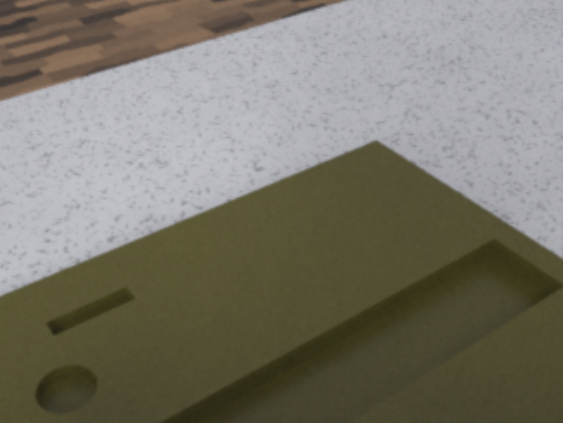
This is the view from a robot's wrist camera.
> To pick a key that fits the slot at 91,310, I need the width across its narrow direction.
0.6 centimetres
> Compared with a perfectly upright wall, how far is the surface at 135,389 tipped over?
90°
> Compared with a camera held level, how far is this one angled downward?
37°
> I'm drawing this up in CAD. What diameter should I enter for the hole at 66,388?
1.6 centimetres
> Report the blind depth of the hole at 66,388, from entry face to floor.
0.5 centimetres
